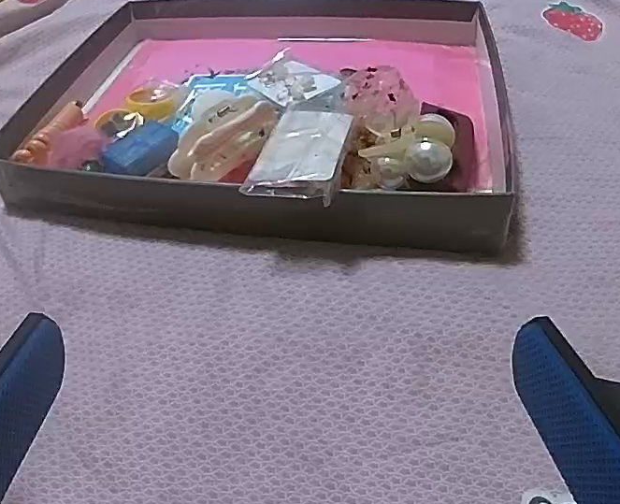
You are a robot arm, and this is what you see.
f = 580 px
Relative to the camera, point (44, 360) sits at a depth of 105 mm.
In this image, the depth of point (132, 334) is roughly 258 mm.
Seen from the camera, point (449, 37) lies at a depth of 422 mm.
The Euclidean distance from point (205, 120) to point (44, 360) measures 234 mm.
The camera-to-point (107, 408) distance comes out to 231 mm.
